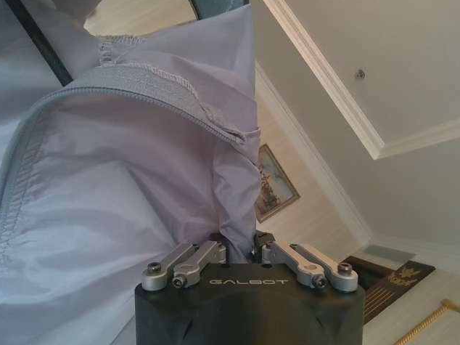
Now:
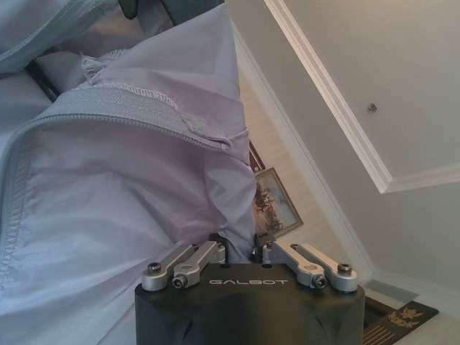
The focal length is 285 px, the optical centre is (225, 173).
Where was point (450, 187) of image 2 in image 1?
[441, 146]
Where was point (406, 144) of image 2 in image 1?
[396, 108]
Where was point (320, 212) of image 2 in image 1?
[316, 184]
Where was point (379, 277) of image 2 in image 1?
[377, 241]
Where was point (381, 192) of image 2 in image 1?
[374, 158]
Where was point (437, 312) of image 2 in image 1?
[433, 269]
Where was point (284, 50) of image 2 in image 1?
[267, 22]
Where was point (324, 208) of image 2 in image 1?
[320, 180]
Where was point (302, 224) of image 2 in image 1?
[298, 197]
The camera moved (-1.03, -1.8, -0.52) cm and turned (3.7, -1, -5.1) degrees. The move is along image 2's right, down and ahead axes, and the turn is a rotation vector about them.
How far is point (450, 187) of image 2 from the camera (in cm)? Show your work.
In image 1: (441, 146)
Lens distortion: small
Corrected for the turn = (441, 146) rotated by (-3.7, 1, 5.1) degrees = (449, 184)
Disparity in y = 184 − 187 = -3 px, too small to triangulate
Estimated depth ≈ 194.7 cm
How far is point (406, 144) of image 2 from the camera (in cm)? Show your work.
In image 1: (396, 108)
Lens distortion: small
Corrected for the turn = (396, 108) rotated by (-3.7, 1, 5.1) degrees = (405, 142)
Disparity in y = 142 − 144 = -2 px, too small to triangulate
Estimated depth ≈ 229.2 cm
